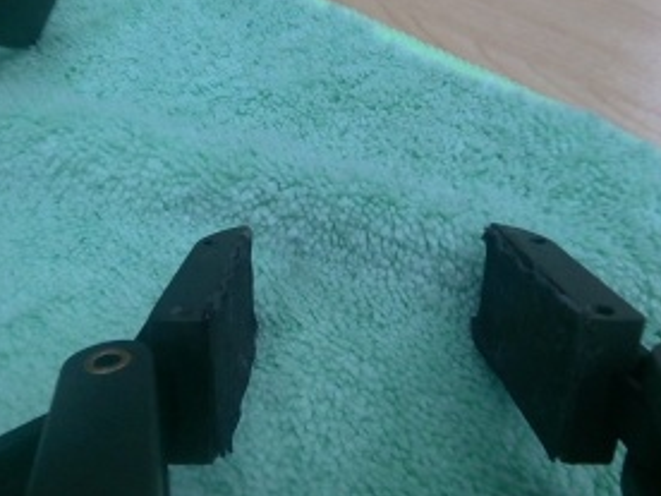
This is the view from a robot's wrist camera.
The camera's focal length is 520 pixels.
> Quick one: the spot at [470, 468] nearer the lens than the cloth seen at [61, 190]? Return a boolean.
True
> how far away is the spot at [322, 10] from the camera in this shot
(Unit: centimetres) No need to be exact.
From the viewpoint of this photo, the spot at [322, 10] is 16 cm away.
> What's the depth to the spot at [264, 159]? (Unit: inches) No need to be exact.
The distance between the lens and the spot at [264, 159] is 5 in.
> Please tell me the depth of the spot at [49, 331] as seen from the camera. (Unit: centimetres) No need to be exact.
The distance from the camera to the spot at [49, 331] is 9 cm.
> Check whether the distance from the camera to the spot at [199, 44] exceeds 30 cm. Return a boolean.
False
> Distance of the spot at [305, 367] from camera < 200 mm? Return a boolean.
True
